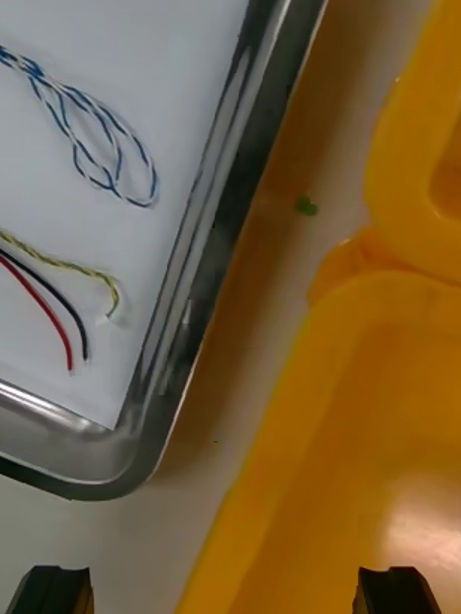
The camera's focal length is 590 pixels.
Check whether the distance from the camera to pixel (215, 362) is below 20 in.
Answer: yes
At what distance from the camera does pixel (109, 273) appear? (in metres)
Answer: It's about 0.234 m away.
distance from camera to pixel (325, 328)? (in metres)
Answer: Pixel (325, 328) sits about 0.157 m away.
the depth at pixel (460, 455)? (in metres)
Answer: I'd estimate 0.240 m.
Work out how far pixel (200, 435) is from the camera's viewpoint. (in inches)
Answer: The depth is 10.3 in.
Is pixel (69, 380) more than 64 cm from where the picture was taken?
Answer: no
